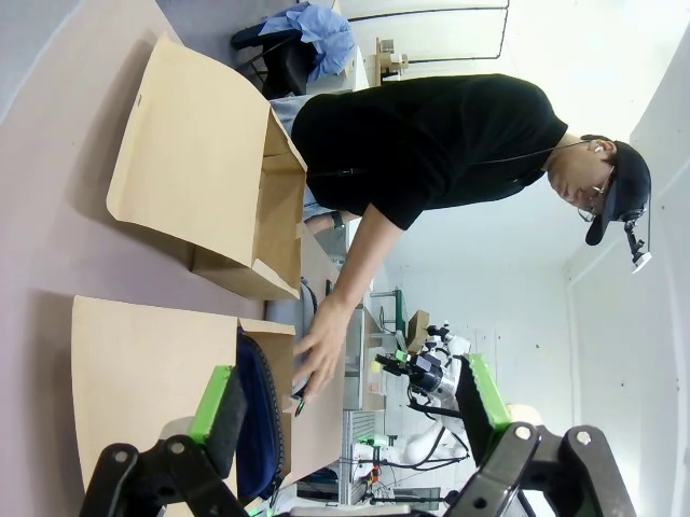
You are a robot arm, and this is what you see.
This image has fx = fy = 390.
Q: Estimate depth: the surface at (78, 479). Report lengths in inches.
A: Roughly 9.8 inches
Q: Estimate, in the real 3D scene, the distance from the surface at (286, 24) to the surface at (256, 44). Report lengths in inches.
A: Roughly 8.3 inches
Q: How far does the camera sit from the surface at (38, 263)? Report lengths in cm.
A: Roughly 24.4 centimetres
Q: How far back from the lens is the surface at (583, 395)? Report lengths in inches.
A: Roughly 113.0 inches
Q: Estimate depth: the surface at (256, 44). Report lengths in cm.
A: Roughly 196.5 centimetres
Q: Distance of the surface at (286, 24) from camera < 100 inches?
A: Yes
